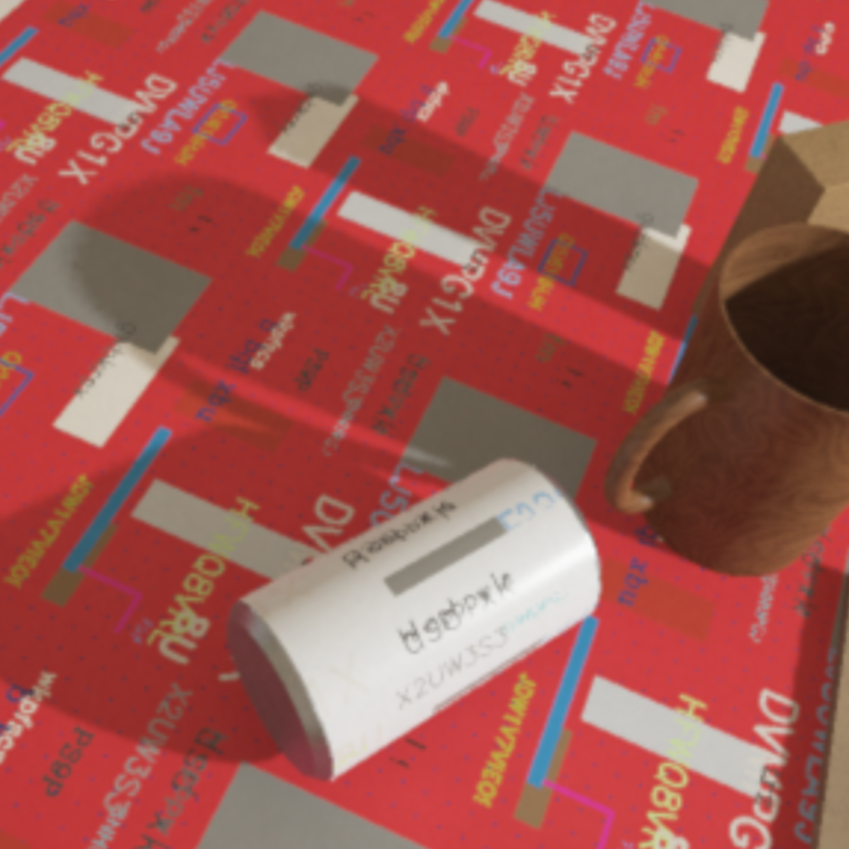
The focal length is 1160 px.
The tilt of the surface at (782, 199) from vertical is 0 deg.
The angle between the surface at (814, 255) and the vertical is 1 deg.
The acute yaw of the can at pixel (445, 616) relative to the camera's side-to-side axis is 35 deg.
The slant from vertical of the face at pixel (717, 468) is 2 deg.
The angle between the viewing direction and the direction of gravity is 35 deg.
